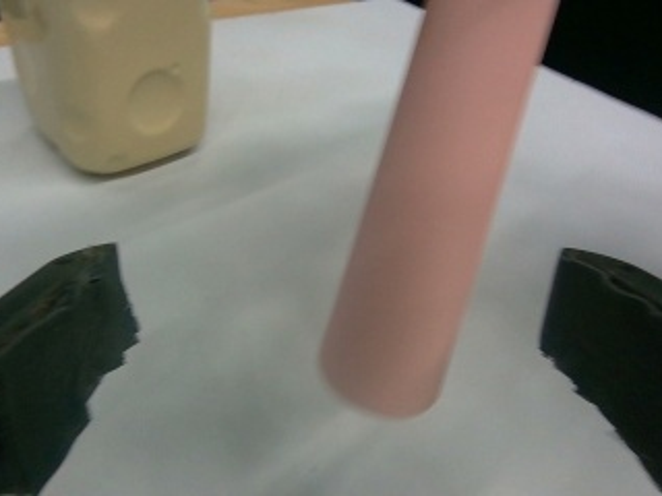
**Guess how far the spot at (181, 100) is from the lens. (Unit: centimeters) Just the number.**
23

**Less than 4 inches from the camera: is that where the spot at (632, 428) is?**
Yep.

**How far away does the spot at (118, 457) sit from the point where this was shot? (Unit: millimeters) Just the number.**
141

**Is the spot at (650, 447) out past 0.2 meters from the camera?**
Nope.

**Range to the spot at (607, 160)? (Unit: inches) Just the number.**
15

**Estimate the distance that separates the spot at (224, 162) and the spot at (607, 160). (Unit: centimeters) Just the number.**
30

